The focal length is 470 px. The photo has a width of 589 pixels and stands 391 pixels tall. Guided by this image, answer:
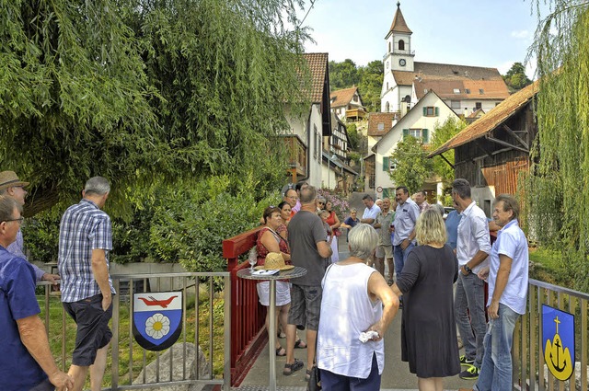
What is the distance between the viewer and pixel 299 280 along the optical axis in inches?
200

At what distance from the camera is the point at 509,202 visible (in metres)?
4.14

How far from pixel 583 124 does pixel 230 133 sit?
4730mm

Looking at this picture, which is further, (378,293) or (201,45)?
(201,45)

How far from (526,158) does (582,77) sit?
1516 cm

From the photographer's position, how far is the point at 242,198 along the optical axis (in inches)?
463

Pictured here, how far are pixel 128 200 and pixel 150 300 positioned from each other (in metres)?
3.64

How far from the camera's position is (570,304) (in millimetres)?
3398

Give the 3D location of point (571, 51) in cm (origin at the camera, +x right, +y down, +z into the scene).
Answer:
(405, -211, 687)

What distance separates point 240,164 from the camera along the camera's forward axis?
632 cm

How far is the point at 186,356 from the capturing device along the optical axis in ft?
16.4

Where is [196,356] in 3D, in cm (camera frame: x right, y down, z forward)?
(-93, 153, 447)

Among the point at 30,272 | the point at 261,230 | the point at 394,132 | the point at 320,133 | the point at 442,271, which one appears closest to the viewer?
the point at 30,272

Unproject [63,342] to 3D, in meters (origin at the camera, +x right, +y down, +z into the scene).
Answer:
(-2.10, 1.34, 4.27)

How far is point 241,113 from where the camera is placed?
20.3 ft

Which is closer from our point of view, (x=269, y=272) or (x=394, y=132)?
(x=269, y=272)

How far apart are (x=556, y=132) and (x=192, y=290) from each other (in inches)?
354

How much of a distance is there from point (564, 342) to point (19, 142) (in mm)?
5322

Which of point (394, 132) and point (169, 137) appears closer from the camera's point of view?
point (169, 137)

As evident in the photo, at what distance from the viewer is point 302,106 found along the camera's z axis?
23.8 feet

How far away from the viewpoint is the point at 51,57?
3869 mm

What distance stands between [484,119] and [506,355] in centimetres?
2748

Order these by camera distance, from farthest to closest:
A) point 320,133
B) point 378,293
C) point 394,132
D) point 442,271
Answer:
point 394,132
point 320,133
point 442,271
point 378,293
